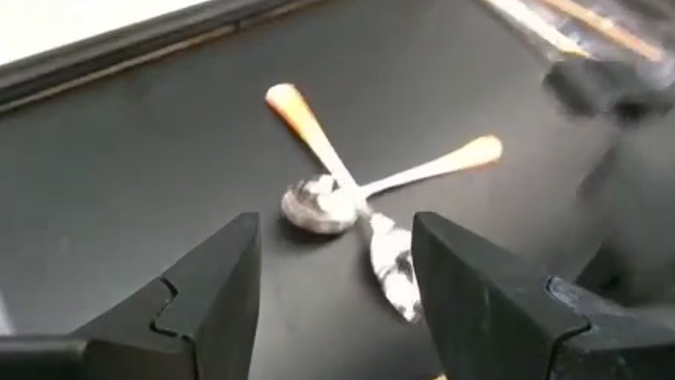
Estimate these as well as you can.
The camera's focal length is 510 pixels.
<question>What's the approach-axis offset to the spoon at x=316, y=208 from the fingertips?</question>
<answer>192 millimeters</answer>
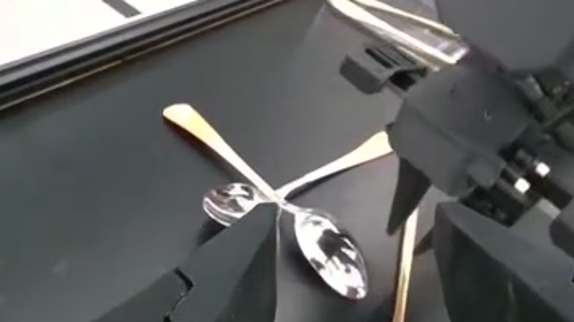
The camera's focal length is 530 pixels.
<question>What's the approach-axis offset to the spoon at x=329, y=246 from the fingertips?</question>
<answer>199 millimeters</answer>
